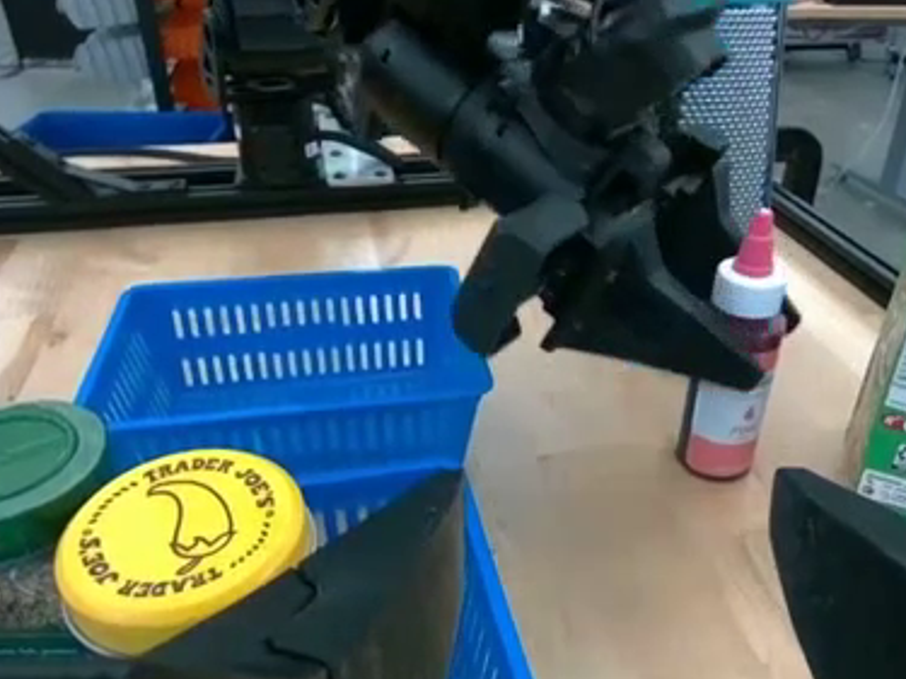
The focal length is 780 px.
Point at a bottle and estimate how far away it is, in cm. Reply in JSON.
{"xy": [721, 419], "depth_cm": 33.0}
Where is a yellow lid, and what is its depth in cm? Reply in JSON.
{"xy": [189, 530], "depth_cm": 16.0}
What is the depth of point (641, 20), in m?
0.263
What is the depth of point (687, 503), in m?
0.332
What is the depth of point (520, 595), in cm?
28.8
